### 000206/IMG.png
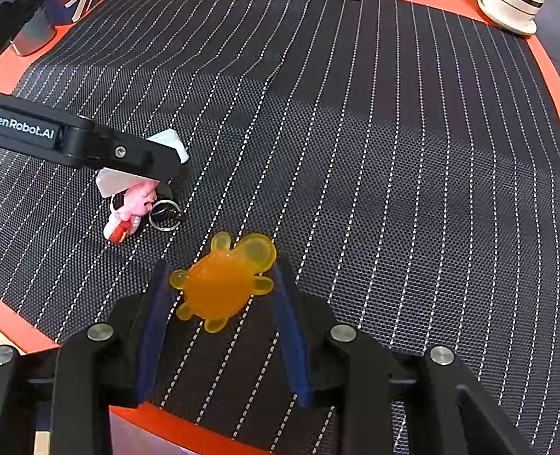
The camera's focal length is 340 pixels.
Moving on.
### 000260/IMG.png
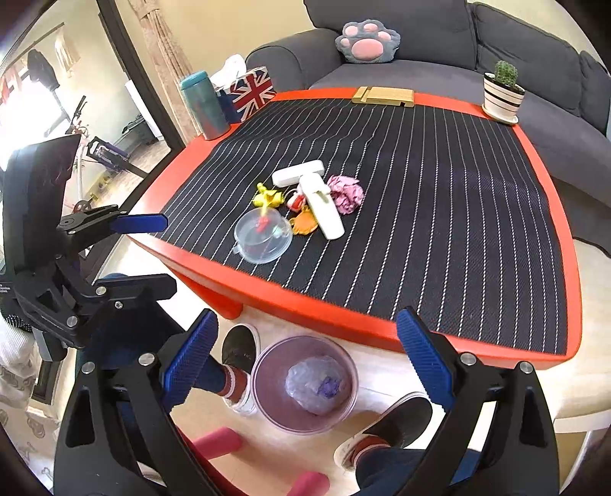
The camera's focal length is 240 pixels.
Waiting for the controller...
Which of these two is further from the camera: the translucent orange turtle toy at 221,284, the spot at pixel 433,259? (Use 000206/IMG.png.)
The spot at pixel 433,259.
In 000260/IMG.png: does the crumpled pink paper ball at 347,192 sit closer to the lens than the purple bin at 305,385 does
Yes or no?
Yes.
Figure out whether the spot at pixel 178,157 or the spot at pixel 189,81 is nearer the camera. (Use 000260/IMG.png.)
The spot at pixel 189,81.
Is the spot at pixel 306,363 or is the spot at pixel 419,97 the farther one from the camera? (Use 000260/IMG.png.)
The spot at pixel 306,363.
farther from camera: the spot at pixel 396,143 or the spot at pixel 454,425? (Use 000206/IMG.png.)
The spot at pixel 396,143.
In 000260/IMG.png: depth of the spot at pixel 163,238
11.8 inches.
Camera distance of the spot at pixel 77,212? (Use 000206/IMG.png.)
8.0 inches.
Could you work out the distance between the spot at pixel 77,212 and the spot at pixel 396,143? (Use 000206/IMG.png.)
9.0 inches.
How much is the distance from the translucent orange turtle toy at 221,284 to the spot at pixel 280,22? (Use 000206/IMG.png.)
11.1 inches.
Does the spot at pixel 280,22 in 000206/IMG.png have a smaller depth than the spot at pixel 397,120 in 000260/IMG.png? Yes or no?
Yes.
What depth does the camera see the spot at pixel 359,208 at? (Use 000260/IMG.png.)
9.8 inches.
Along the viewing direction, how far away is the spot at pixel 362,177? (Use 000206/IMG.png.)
8.3 inches.
